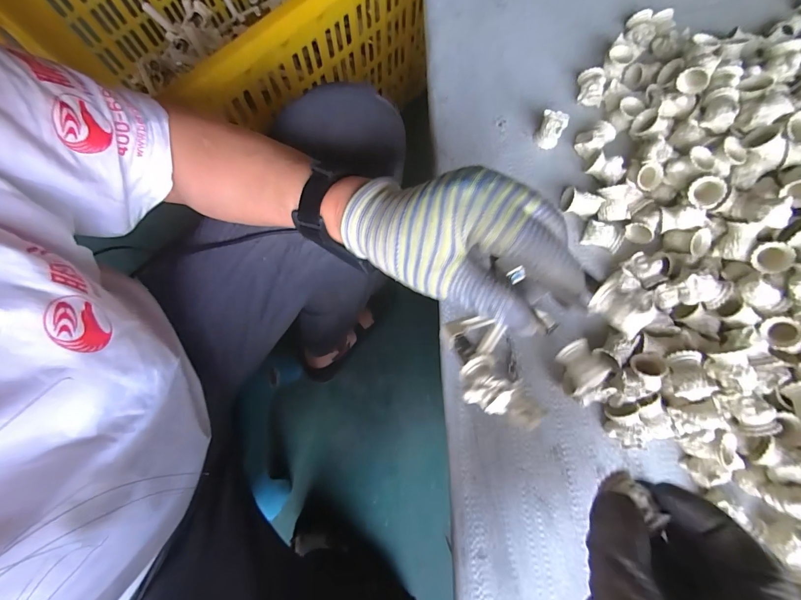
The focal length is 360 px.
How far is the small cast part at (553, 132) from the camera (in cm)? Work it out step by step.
Opposite edges: (559, 111), (543, 149)
Real size ≈ 4.1 cm
Apparent size = √((559 - 543)² + (149 - 111)²) = 41 px
Depth = focal length · real size / apparent size = 360 · 4.1 / 41 = 36.0 cm
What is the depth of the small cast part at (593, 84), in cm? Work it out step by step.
Opposite edges: (591, 67), (591, 106)
Real size ≈ 4.0 cm
Apparent size = 106 - 67 = 39 px
Depth = focal length · real size / apparent size = 360 · 4.0 / 39 = 36.9 cm
